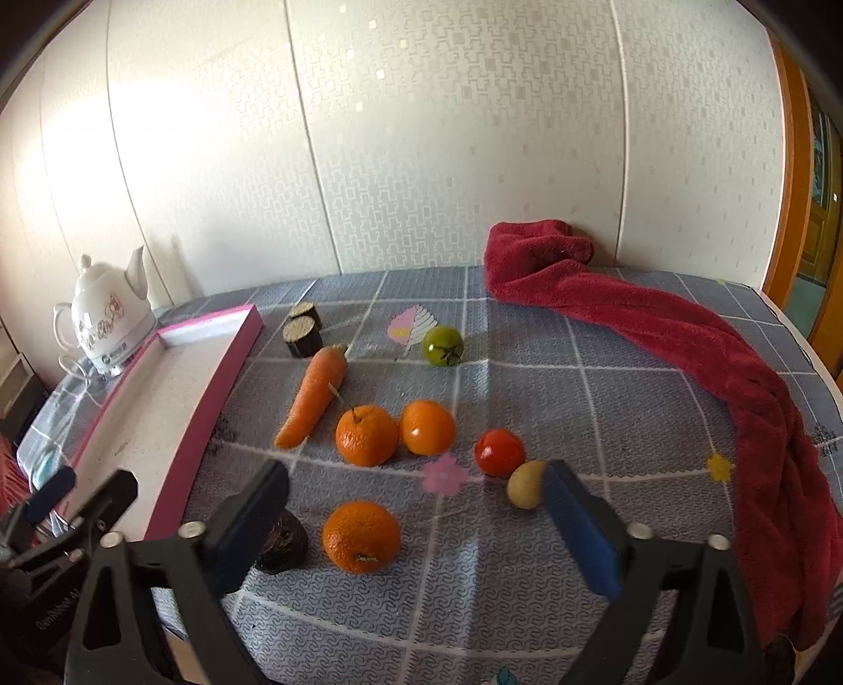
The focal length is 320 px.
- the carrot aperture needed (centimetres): 2.4
